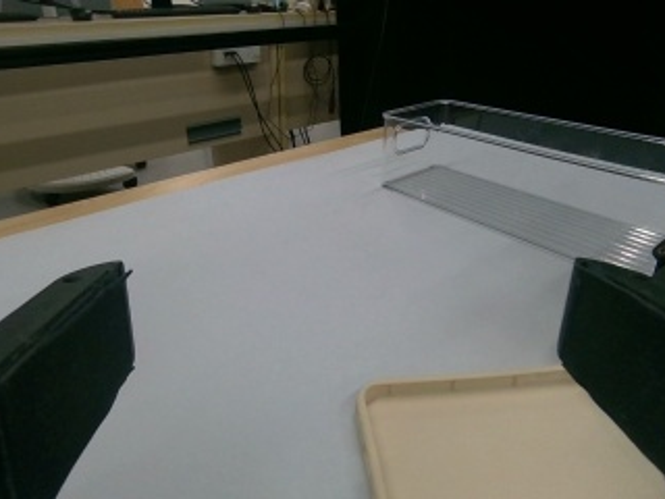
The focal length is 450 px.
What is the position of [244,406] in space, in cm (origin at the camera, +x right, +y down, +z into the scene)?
(-4.3, 7.6, 21.6)

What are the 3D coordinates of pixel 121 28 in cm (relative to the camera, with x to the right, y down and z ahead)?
(-59.4, -62.3, 121.9)

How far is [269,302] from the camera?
0.291 meters

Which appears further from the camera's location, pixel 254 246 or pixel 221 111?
pixel 221 111

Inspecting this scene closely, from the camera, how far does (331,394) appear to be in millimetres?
224

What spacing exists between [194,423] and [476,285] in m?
0.201

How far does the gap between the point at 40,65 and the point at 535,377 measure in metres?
1.084

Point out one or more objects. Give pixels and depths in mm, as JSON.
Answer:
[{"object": "case", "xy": [501, 437], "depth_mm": 205}]

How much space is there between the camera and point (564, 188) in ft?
1.227

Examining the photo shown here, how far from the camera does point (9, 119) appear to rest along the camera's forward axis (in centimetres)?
116.7

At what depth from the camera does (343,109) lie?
5.146ft

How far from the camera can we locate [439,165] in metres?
0.434

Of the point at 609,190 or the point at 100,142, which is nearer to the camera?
the point at 609,190

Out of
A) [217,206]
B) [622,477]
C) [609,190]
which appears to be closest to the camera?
[622,477]

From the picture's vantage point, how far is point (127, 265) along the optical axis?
32.9 centimetres

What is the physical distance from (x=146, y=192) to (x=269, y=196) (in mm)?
169

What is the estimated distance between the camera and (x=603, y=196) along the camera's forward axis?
0.353 m

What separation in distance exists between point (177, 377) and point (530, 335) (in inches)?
7.84
